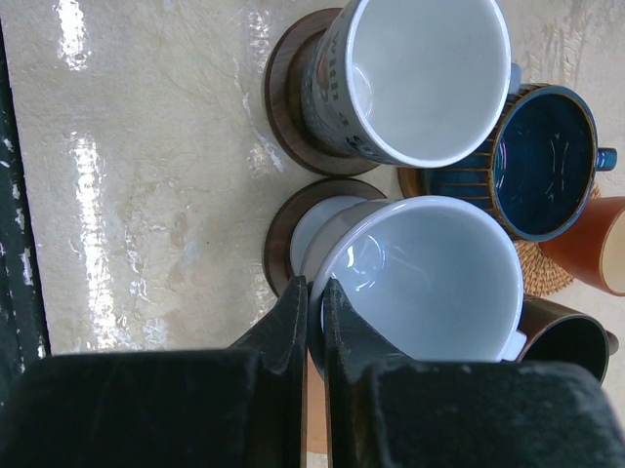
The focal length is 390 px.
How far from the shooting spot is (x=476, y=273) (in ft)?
0.539

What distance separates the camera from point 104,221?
19.1 cm

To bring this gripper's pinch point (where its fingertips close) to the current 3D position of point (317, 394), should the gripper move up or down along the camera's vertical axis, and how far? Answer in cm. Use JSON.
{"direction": "down", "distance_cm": 8.2}

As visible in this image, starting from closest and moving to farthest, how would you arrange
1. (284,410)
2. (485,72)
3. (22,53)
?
(284,410) → (485,72) → (22,53)

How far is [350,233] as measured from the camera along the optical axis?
127 millimetres

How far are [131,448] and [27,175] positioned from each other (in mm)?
196

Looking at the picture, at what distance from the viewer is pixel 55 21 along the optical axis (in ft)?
0.552

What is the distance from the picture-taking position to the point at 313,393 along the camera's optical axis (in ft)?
0.809

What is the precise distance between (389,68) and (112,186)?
0.150 metres

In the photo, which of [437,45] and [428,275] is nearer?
[437,45]

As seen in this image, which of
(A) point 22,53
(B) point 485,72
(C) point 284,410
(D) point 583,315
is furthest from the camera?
(D) point 583,315

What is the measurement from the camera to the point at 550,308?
7.77 inches

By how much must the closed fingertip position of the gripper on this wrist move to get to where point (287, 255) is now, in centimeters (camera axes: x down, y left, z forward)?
(-0.9, 1.7, 7.1)

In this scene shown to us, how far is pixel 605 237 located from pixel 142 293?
269mm

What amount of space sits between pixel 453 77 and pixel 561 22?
0.566 ft

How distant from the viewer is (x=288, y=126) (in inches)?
8.13

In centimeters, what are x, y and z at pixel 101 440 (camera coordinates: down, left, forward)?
(1.6, 1.7, 2.9)

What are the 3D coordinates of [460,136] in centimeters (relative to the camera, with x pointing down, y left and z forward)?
(-4.0, -5.4, 14.9)

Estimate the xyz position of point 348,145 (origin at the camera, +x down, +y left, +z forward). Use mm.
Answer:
(-38, -11, 156)

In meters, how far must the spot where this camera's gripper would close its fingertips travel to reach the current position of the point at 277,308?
0.043

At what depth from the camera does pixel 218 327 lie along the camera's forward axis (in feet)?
0.728

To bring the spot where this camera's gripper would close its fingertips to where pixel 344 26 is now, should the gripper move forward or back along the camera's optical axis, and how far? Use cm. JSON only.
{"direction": "back", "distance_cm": 2.7}

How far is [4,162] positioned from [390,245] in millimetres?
181

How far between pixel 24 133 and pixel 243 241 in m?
0.113

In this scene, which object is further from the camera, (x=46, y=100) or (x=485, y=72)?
(x=46, y=100)

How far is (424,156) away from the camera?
14.2cm

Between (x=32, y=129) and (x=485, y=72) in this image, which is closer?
(x=485, y=72)
